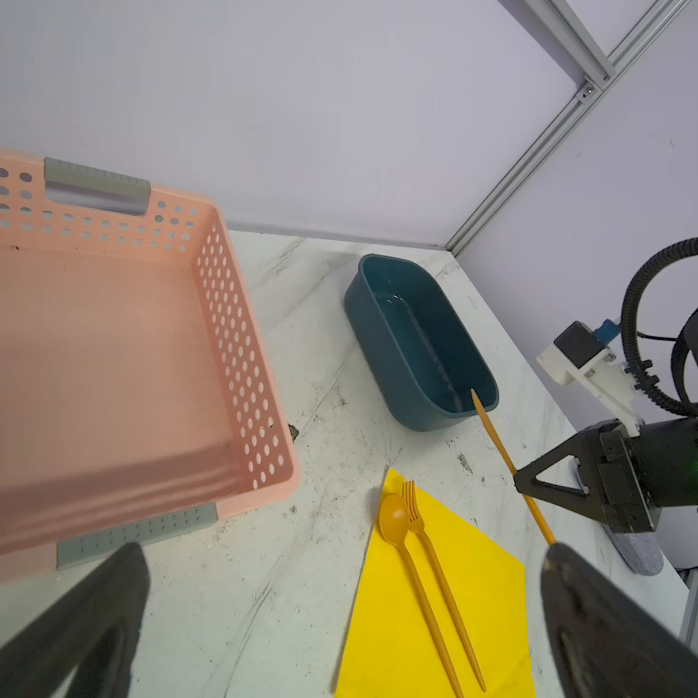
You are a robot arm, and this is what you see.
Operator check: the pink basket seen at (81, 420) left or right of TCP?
left
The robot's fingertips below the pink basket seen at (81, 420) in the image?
yes
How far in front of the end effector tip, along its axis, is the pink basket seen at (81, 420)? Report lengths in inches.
7.4
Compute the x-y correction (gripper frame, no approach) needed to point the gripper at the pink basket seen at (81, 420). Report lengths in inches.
8.0 to the left, 3.9 down
